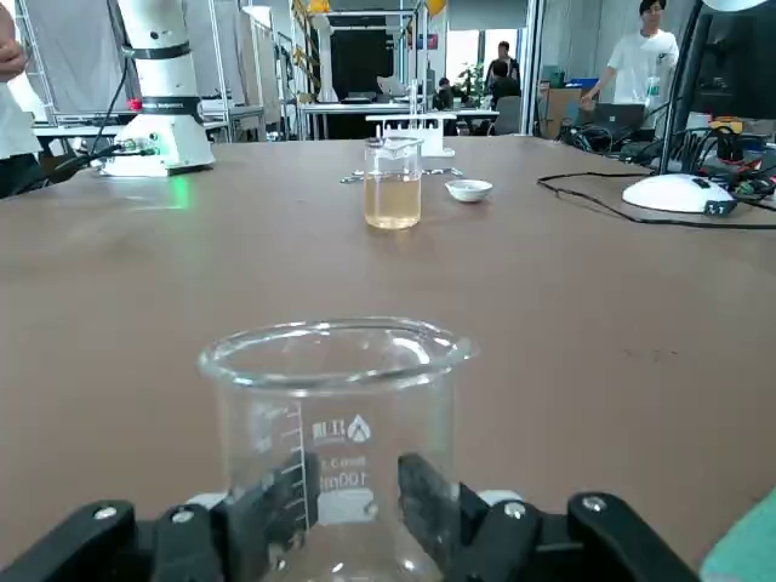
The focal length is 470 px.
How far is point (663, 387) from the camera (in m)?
0.261
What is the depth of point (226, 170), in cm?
102.1
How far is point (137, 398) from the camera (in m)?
0.258
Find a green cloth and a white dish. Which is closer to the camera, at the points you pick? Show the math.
Green cloth: at (742, 557), depth ≈ 15.4 cm
White dish: at (467, 190), depth ≈ 66.9 cm
Comparison: 15.4 < 66.9
Closer: green cloth
